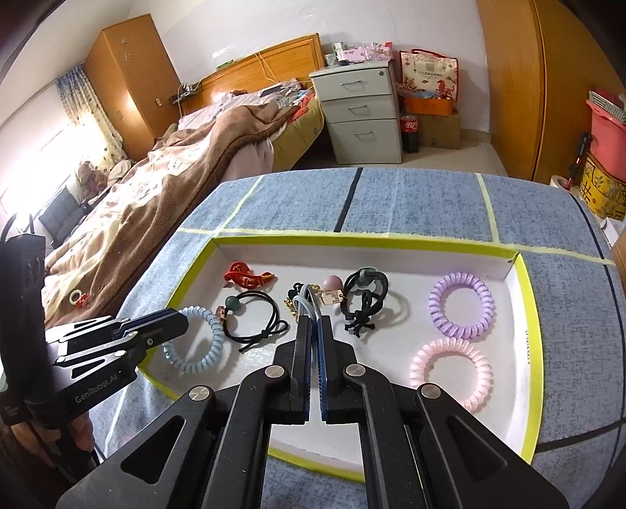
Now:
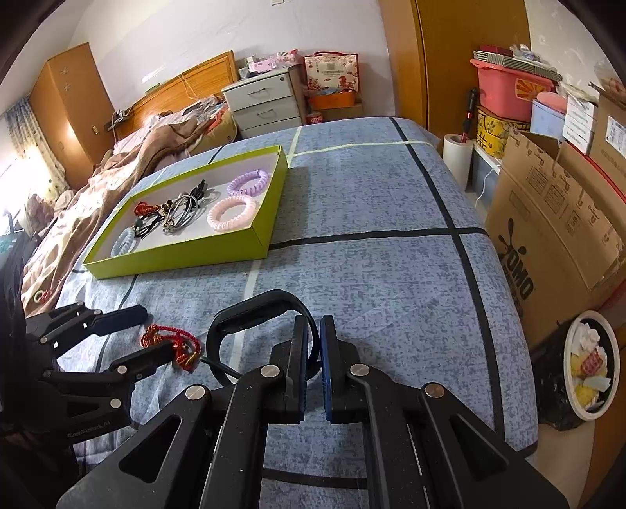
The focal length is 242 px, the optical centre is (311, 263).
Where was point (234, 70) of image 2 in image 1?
[320, 55]
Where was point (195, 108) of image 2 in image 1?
[274, 91]
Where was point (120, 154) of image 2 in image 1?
[186, 130]
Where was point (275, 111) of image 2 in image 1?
[369, 107]
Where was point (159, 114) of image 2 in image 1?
[232, 93]
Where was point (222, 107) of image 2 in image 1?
[306, 93]
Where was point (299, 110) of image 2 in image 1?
[396, 111]
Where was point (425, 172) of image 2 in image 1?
[619, 327]
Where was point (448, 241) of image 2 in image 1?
out of view
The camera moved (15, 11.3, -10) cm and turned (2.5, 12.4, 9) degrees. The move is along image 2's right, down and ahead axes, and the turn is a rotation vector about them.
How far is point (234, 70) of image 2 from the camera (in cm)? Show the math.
Match in image 1: (320, 55)
Lens distortion: too large to triangulate
Depth by eye ≈ 121.5 cm
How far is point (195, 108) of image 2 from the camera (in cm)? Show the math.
Match in image 1: (274, 91)
Lens distortion: too large to triangulate
Depth by eye ≈ 125.7 cm
